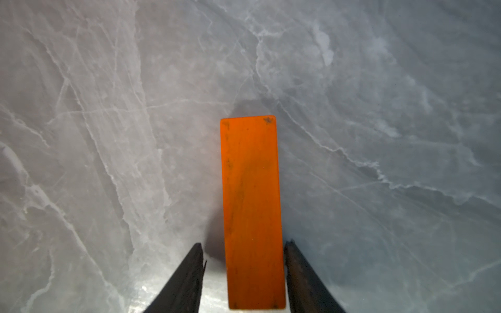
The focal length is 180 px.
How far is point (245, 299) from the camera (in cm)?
8.2
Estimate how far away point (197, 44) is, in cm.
10.7
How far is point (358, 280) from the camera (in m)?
0.097
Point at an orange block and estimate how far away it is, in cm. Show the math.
Location: (249, 150)
Edge pixels: (223, 214), (280, 211)
Size in the image = √((280 - 223)² + (214 - 211)²) = 57 px
Real size ≈ 2.7 cm
Depth = focal length × real size / size in the image = 180 × 2.7 / 57 = 8.5 cm
